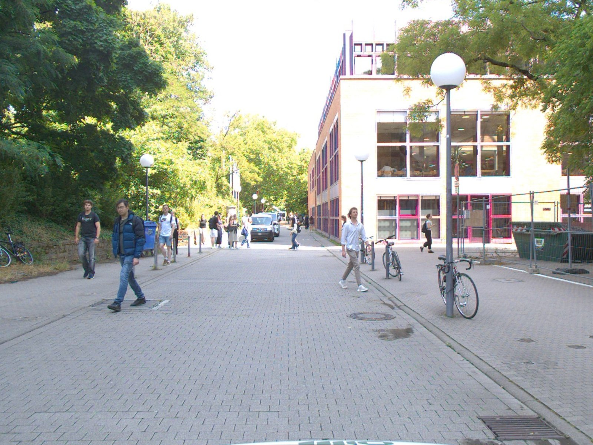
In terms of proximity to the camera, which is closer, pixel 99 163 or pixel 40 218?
pixel 40 218

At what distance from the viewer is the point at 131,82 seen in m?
20.1

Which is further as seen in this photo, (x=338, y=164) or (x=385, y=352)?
(x=338, y=164)

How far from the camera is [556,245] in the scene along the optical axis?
18543mm

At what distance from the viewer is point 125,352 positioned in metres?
7.10

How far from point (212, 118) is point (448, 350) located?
66305mm

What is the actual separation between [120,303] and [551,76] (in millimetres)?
10719

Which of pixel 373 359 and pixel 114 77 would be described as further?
pixel 114 77

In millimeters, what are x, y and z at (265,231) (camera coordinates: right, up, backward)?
(-2062, -601, -40059)

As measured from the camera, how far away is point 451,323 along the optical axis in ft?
28.7

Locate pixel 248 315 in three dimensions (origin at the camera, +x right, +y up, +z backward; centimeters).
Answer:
(-79, -147, -999)

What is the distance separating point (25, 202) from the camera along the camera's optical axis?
17.9 meters

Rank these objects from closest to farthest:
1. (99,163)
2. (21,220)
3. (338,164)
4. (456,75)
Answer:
1. (456,75)
2. (21,220)
3. (99,163)
4. (338,164)

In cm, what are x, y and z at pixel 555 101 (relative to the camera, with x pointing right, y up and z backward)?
(553, 246, -1259)

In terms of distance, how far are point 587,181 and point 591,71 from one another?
112 inches

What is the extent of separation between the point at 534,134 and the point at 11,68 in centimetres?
2837

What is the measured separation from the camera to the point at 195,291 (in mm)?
13198

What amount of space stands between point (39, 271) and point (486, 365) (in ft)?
44.6

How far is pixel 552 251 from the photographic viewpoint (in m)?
18.8

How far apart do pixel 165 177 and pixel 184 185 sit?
511cm

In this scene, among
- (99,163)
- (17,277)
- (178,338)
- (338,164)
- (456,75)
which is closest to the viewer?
(178,338)

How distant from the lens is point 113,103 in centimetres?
2105

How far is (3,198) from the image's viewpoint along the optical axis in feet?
54.0
